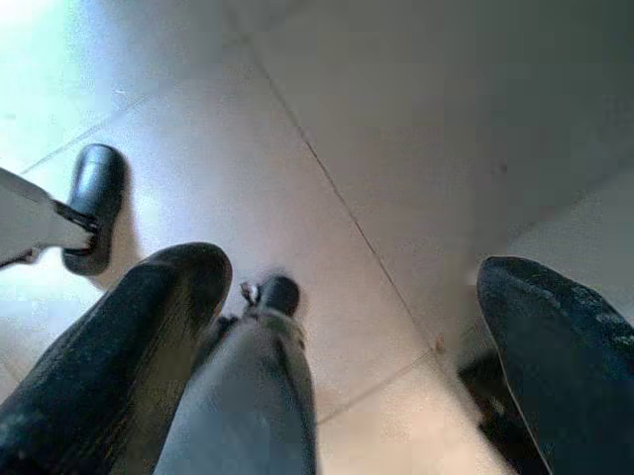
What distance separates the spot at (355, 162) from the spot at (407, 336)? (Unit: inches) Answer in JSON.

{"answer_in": 11.2}

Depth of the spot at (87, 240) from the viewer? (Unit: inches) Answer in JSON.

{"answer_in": 21.5}

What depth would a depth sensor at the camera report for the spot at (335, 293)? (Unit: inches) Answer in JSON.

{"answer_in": 24.1}

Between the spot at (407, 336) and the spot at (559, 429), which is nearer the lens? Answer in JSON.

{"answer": "spot at (559, 429)"}

